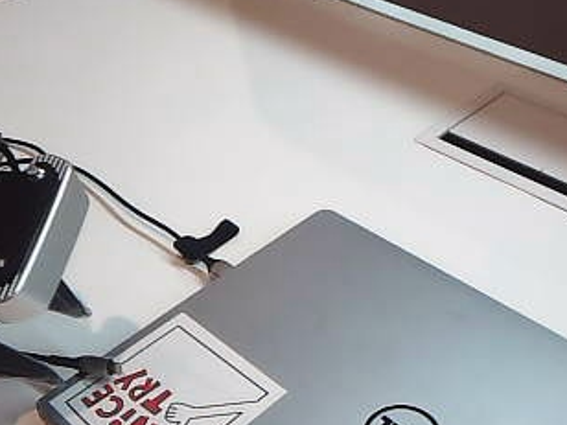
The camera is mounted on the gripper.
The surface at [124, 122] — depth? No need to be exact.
Approximately 71 cm.
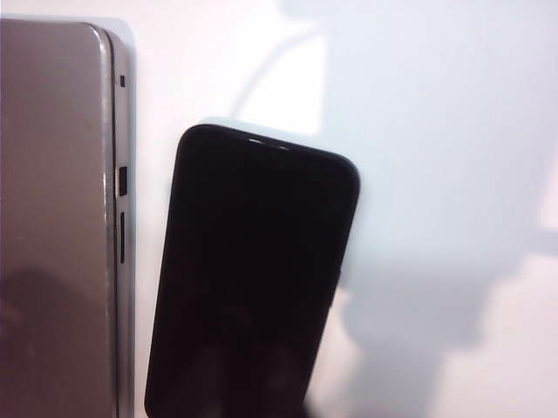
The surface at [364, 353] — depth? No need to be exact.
Approximately 19 cm.
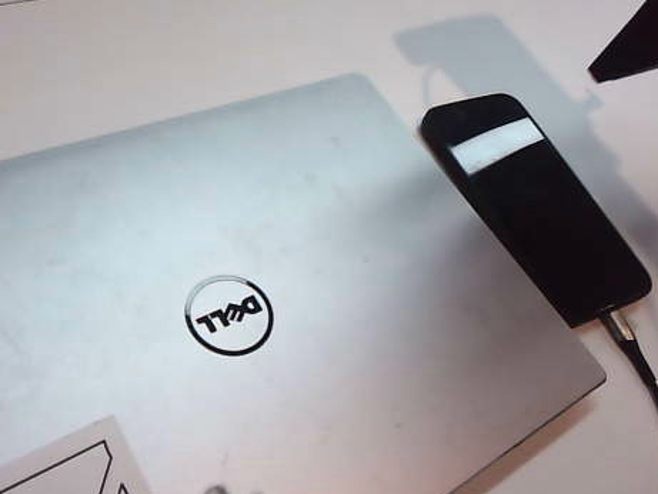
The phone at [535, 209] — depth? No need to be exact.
Approximately 40 cm.
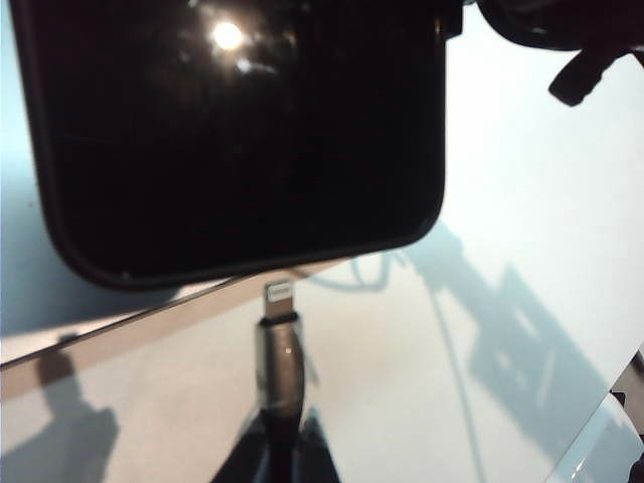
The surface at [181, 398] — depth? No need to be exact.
Approximately 19 cm.
